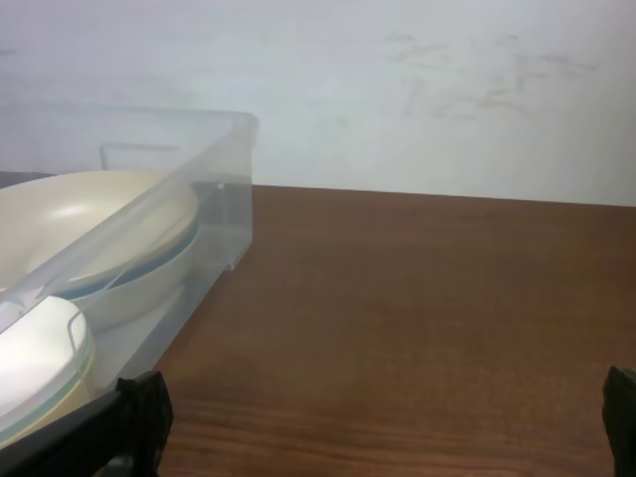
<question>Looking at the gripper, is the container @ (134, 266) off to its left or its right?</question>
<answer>Left.</answer>
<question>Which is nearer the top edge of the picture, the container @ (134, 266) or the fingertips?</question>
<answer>The container @ (134, 266).</answer>
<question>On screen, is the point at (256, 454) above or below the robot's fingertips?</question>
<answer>Below.</answer>
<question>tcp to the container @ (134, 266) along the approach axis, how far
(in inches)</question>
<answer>Around 7 in.</answer>
